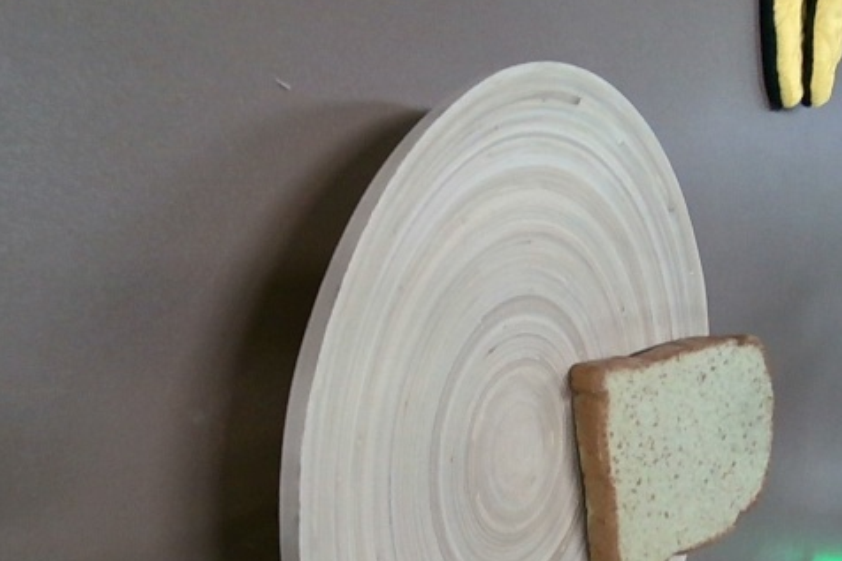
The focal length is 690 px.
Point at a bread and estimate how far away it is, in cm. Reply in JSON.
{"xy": [674, 418], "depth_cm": 34.0}
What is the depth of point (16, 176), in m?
0.151
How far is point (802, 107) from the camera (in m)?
0.647
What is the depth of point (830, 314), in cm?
80.4
